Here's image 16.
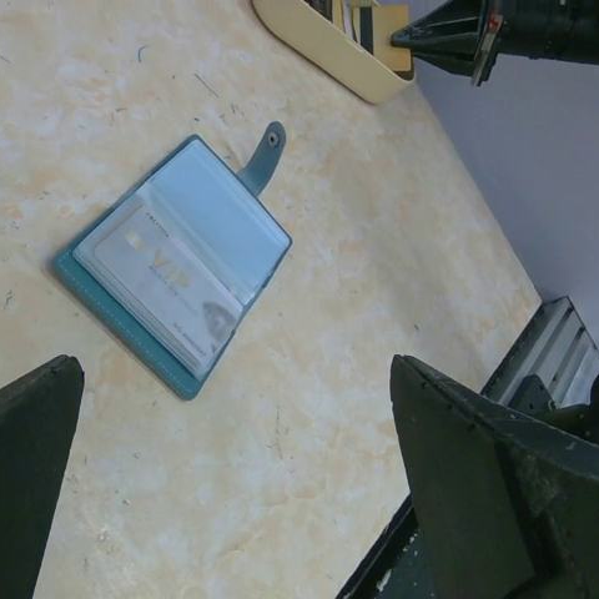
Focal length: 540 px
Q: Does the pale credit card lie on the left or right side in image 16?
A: left
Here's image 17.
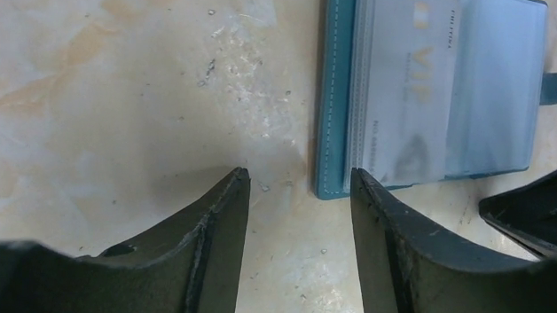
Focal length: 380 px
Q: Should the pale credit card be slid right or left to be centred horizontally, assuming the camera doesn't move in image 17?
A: left
